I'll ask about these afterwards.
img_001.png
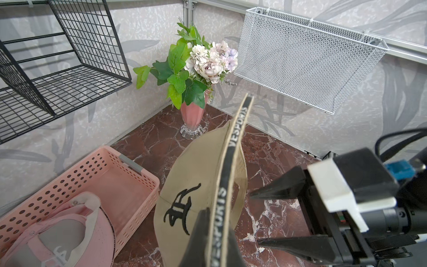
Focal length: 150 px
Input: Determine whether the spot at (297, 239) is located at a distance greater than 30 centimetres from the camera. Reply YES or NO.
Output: NO
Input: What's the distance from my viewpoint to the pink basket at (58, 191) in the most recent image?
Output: 35.7 centimetres
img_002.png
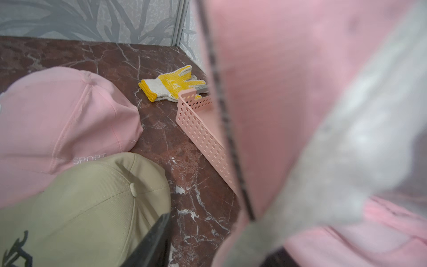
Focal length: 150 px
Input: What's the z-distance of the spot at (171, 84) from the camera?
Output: 48.6 centimetres
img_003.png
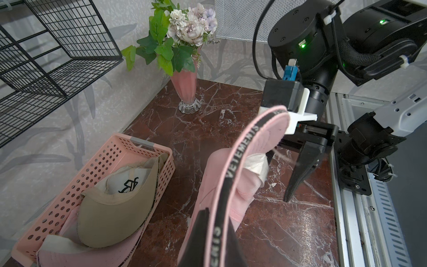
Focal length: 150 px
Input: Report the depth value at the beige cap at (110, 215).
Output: 31.0 centimetres
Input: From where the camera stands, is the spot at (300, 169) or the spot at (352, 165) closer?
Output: the spot at (300, 169)
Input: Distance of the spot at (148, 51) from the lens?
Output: 35.9 centimetres
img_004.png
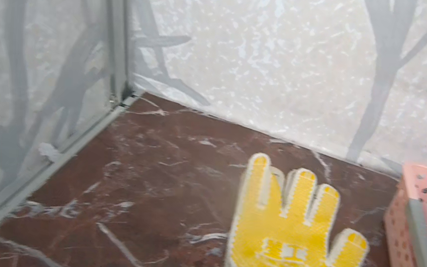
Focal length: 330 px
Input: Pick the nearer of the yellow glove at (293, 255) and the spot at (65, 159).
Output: the yellow glove at (293, 255)
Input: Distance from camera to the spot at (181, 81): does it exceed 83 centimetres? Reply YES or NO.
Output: NO
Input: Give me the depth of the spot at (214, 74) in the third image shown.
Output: 79.4 centimetres
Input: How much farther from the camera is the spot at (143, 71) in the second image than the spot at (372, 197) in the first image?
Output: 39.0 centimetres
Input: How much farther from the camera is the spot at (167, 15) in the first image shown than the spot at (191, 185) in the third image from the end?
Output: 23.2 centimetres
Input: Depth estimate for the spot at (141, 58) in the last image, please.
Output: 55.0 centimetres
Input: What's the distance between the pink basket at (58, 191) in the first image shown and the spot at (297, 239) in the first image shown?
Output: 50.1 centimetres
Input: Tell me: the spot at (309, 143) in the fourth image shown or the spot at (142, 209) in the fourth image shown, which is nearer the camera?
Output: the spot at (142, 209) in the fourth image shown
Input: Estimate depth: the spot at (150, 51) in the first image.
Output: 55.6 centimetres
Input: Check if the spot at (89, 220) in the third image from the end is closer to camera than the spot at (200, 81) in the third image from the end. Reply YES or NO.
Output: YES
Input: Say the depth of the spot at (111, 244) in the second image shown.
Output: 14.9 centimetres
